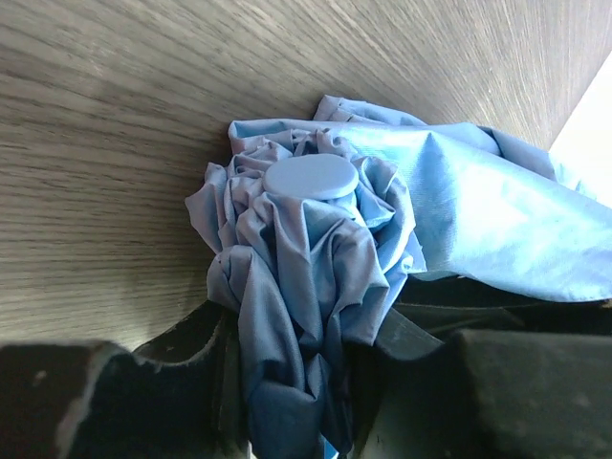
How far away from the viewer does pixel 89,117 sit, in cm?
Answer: approximately 8.4 centimetres
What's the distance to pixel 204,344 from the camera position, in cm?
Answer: approximately 7.6 centimetres
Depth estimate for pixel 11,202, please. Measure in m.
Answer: approximately 0.081 metres
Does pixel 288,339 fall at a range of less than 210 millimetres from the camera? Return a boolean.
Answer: true
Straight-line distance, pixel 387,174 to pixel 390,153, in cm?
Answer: approximately 2.7 centimetres
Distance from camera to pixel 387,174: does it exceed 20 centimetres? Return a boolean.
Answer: false
